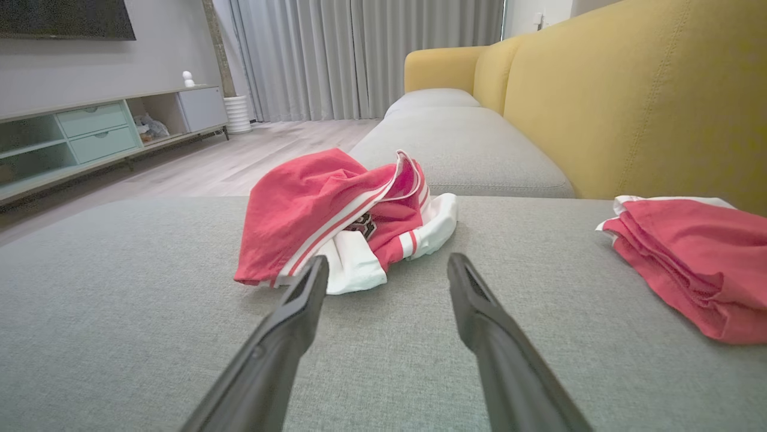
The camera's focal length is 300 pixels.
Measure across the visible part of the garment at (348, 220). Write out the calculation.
Physical span ≈ 19.0 cm
Edge pixels: (245, 218), (454, 224)
Span in pixels = √((454 − 245)² + (224 − 218)²) = 209 px
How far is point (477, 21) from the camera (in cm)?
290.8
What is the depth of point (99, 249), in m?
0.344
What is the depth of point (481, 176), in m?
0.600
